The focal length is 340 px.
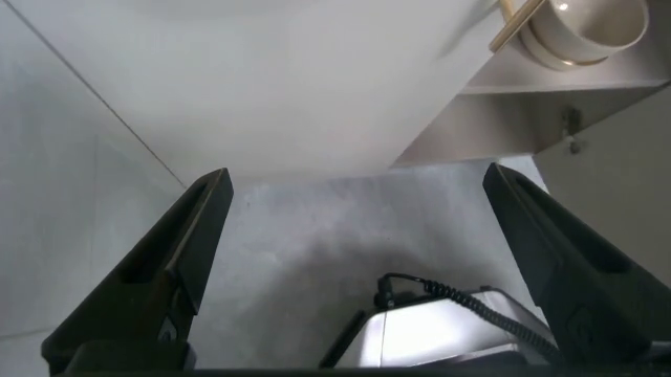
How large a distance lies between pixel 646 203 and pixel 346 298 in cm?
57.7

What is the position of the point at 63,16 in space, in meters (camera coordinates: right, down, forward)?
(-0.173, -0.112, 0.217)

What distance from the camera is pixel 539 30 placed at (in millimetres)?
471

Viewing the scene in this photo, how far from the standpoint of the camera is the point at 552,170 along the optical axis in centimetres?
74.7

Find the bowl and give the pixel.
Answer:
(584,27)

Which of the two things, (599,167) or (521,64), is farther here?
(599,167)

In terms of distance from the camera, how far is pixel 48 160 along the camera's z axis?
0.272 metres

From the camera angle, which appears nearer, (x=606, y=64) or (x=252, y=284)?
(x=606, y=64)

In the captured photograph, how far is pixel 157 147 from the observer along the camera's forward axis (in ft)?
1.388

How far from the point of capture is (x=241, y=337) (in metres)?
0.684

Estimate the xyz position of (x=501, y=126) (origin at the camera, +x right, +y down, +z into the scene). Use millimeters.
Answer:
(381, -150, 776)

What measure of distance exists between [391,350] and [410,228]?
34.3 centimetres

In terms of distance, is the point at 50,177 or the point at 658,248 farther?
the point at 658,248

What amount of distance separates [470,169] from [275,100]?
0.661 m

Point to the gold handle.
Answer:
[515,25]

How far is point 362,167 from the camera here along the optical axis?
2.147 feet

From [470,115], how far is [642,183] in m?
0.330

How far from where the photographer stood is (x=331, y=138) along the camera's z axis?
0.490 metres

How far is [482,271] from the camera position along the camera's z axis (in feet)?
2.667
